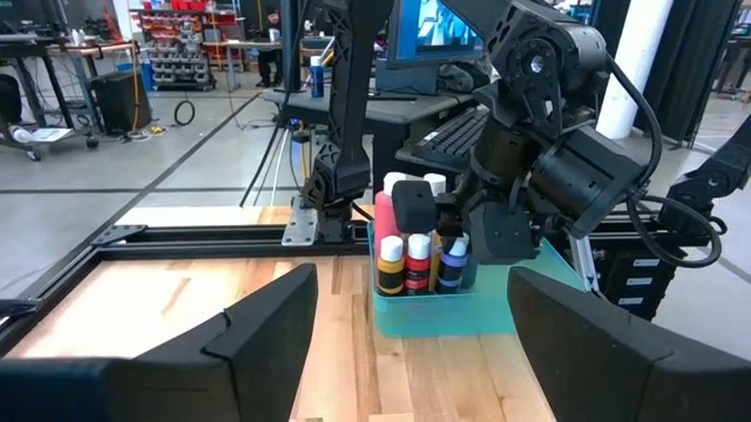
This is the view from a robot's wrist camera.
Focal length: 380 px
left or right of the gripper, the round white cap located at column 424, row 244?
Right.

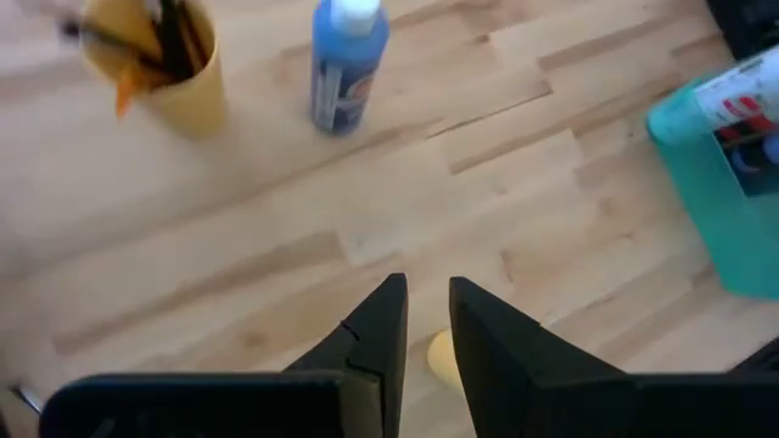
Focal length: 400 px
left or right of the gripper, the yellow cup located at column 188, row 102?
Left.

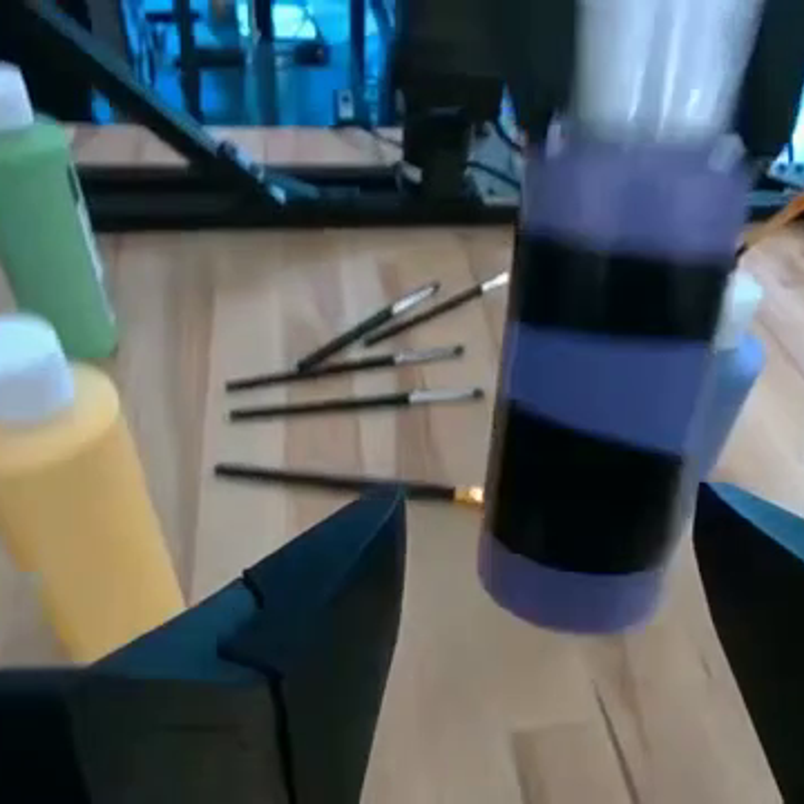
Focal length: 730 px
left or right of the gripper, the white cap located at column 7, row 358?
Left.

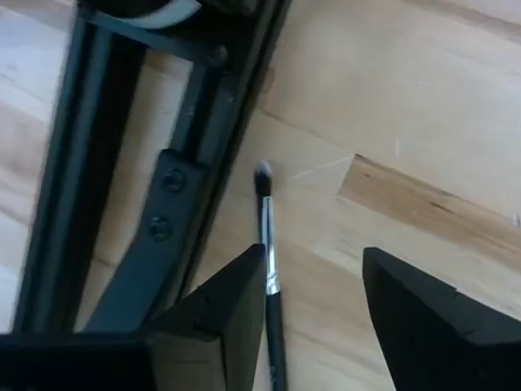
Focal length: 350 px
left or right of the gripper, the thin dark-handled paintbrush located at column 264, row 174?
Left.

